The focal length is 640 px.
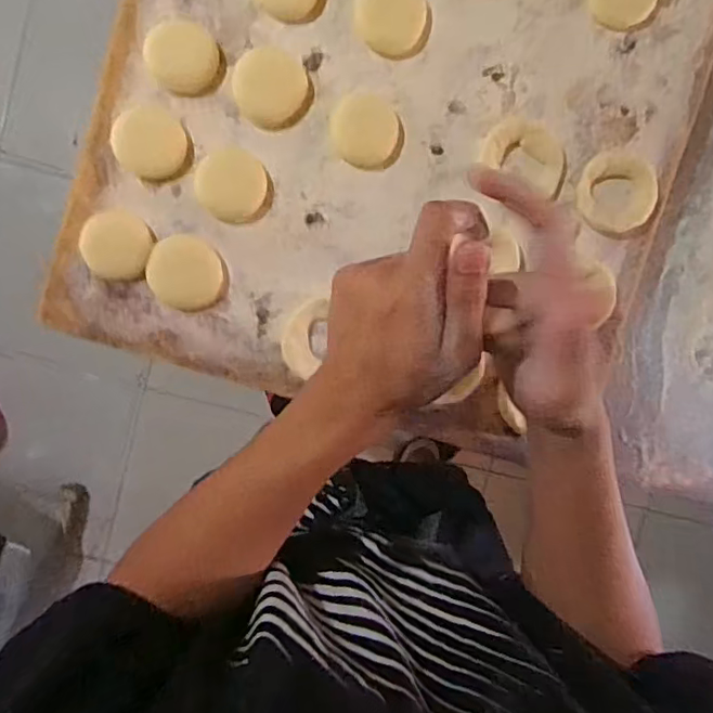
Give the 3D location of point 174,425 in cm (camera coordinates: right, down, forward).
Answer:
(-32.9, 12.5, 116.0)

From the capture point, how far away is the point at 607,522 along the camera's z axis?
0.393 m

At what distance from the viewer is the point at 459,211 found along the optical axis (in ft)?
1.053

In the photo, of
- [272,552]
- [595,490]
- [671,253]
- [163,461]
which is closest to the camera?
[595,490]

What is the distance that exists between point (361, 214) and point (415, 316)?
172 millimetres

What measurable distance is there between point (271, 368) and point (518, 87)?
0.923ft

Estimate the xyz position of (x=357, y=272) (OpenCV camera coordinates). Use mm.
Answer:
(0, -46, 352)

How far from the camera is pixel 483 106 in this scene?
1.572 feet

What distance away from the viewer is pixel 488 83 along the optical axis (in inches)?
18.74

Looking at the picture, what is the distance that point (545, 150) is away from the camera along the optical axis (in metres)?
0.480

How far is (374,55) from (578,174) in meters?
0.176

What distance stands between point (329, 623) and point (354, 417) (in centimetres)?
12.2

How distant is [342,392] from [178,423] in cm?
86.5

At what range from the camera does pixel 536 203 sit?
327 millimetres

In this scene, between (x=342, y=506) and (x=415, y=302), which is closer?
(x=415, y=302)

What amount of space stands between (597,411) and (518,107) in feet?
0.806

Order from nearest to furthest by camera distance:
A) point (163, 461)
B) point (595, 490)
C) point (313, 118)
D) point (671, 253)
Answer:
point (595, 490) < point (313, 118) < point (671, 253) < point (163, 461)

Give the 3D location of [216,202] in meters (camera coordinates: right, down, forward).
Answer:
(-0.102, -0.112, 0.464)

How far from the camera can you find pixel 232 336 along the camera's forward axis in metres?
0.477

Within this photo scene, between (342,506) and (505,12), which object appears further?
(342,506)

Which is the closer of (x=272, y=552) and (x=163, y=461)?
(x=272, y=552)

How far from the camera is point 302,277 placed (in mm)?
477

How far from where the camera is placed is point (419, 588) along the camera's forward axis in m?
0.421
